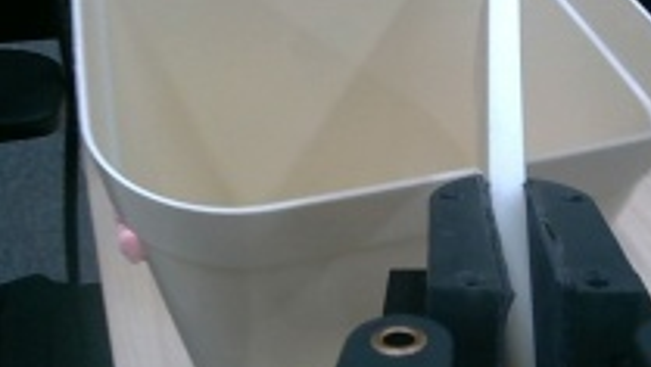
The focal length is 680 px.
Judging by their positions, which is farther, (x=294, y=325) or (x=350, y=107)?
(x=350, y=107)

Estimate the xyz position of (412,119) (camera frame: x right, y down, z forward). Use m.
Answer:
(0.046, -0.033, 0.347)

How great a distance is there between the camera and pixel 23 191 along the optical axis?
55.21 inches

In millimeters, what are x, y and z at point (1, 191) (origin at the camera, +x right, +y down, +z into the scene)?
(-599, 15, 1402)

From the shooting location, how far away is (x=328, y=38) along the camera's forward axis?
0.314m

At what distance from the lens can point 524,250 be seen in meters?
0.096

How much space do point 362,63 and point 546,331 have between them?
258 millimetres

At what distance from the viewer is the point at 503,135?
113 millimetres

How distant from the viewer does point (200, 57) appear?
0.297 meters

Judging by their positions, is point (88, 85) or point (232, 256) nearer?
point (232, 256)

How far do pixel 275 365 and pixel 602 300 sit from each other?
147 mm

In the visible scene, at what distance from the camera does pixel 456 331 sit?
76 mm

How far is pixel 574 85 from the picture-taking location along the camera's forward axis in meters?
0.240

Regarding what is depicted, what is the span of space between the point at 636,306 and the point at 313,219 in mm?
91

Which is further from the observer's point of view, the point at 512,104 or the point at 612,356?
the point at 512,104

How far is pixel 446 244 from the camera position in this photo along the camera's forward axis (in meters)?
0.085

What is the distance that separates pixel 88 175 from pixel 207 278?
1.386 ft

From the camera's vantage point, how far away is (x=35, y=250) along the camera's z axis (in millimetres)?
1305

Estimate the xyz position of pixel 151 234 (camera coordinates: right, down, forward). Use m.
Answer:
(-0.038, 0.012, 0.162)

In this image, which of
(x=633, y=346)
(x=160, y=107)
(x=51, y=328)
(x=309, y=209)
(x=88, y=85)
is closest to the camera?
(x=633, y=346)

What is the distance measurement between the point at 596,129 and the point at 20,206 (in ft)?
4.339

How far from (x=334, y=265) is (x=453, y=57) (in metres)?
0.183

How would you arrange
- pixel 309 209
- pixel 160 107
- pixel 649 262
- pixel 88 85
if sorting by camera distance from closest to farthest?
1. pixel 309 209
2. pixel 88 85
3. pixel 160 107
4. pixel 649 262
